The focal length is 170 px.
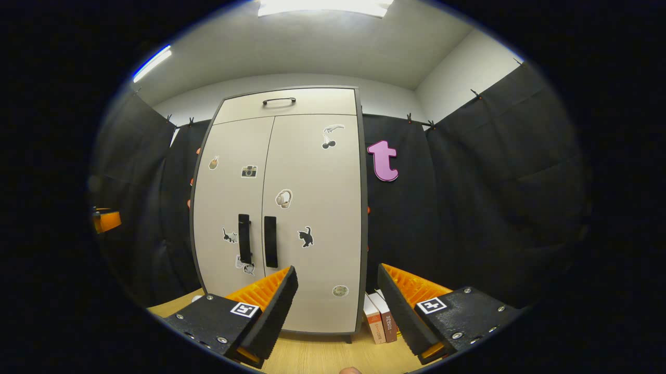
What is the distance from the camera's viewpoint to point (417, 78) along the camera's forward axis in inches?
71.76

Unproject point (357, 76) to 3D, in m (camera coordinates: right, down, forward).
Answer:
(0.360, -2.037, 1.994)

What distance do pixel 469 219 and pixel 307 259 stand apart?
0.88 meters

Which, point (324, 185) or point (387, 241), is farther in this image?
point (387, 241)

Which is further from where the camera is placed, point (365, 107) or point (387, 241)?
point (365, 107)

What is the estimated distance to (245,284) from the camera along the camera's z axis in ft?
1.23

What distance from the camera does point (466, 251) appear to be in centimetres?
65.1

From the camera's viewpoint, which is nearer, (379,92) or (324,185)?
(324,185)

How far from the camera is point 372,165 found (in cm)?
112.2

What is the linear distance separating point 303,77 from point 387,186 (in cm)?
217.9

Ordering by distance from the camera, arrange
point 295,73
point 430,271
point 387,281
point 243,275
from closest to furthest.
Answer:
point 387,281 → point 243,275 → point 430,271 → point 295,73

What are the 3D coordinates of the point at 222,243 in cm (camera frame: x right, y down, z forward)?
(-32.8, 17.6, 39.0)

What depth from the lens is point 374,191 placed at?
109.4 centimetres

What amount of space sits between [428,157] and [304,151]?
1072mm

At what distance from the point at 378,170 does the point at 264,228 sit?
908mm

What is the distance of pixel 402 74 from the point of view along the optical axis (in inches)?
70.81

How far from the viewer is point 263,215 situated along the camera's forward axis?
41.1 centimetres

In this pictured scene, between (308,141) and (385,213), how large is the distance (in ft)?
2.65

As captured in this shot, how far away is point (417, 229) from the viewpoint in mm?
1058

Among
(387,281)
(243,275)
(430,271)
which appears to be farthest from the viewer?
(430,271)

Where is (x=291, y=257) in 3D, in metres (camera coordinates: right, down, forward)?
(-0.110, 0.195, 0.390)

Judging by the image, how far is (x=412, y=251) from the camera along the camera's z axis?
3.334ft

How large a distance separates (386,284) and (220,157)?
0.58 m
